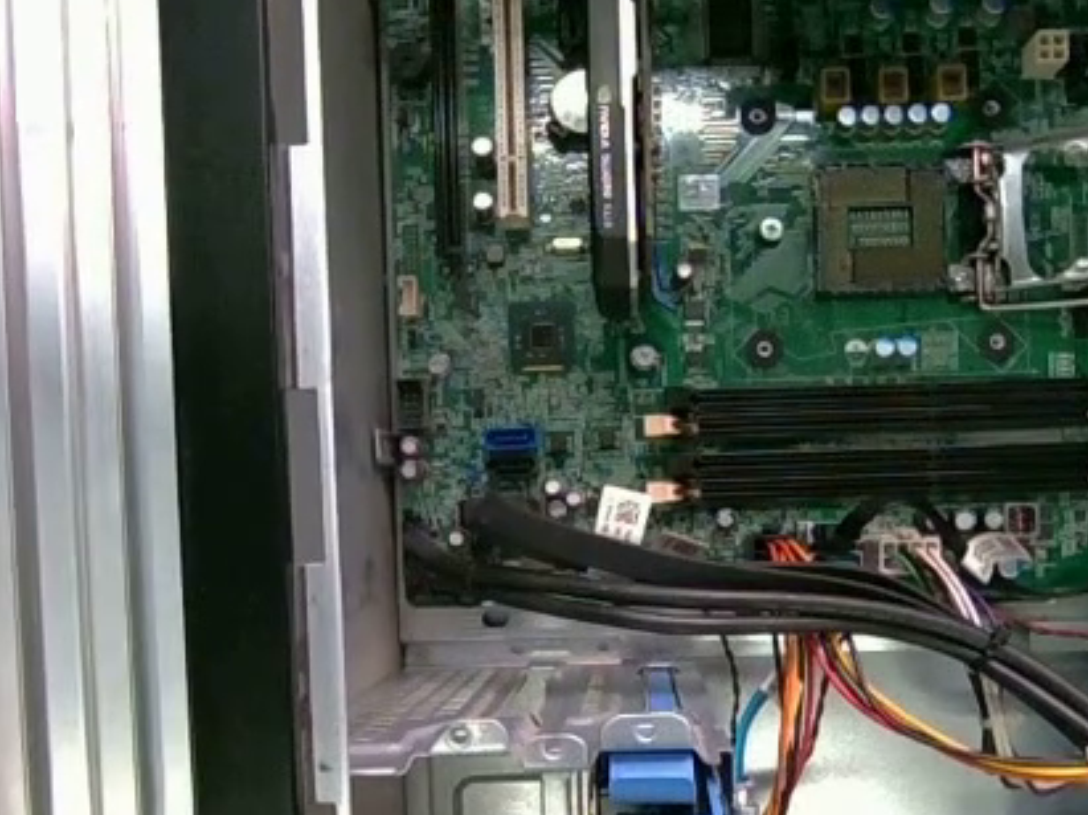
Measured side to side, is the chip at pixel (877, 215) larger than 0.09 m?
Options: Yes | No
No
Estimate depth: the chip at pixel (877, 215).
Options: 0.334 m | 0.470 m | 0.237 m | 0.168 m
0.334 m
